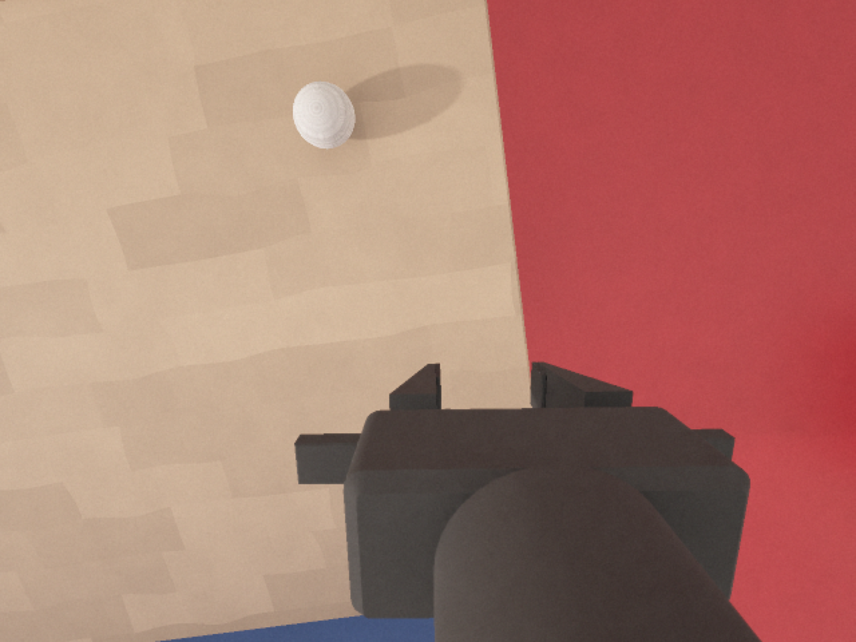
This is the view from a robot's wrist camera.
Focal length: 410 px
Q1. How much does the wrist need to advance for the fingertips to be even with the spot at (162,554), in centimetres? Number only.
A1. 16.8

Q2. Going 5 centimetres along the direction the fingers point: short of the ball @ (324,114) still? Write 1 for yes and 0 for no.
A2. 1

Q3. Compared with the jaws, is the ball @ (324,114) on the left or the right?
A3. left

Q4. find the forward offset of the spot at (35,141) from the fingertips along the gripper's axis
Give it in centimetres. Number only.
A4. 16.3

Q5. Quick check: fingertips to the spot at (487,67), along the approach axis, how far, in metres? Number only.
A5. 0.161

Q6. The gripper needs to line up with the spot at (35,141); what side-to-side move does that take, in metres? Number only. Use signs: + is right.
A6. -0.306

